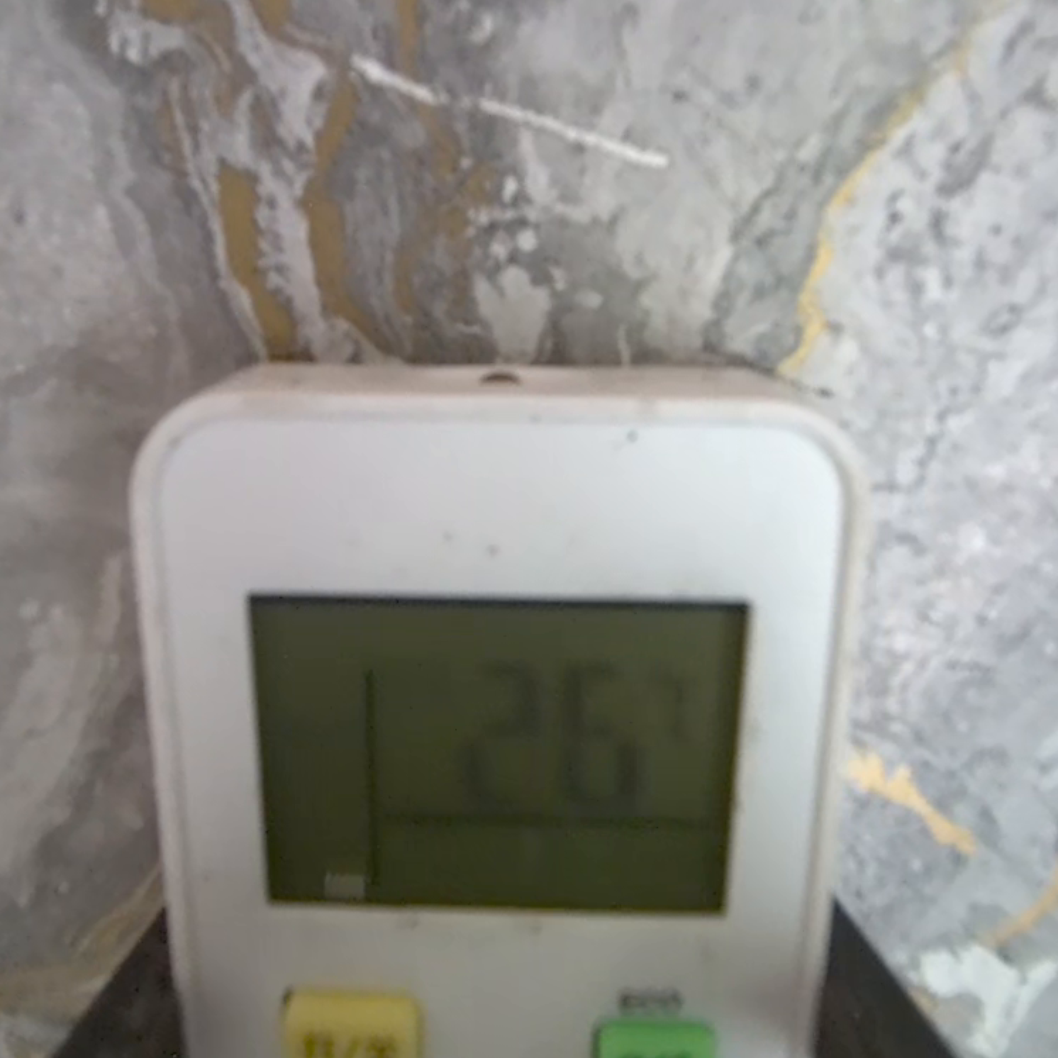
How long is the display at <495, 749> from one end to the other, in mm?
36

